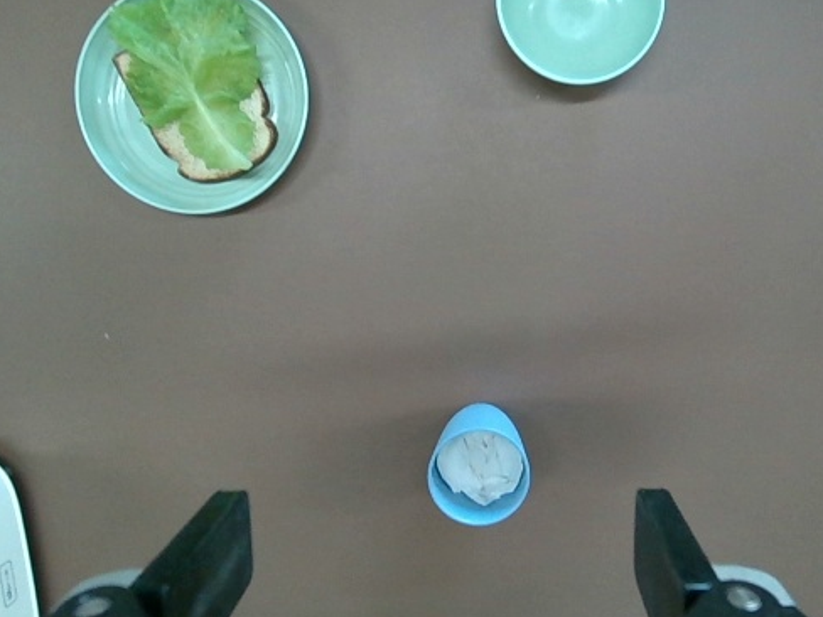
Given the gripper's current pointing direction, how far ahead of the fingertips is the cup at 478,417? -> 14.5 inches
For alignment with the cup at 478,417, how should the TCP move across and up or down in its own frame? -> right: 0.1 inches, down: 4.0 inches
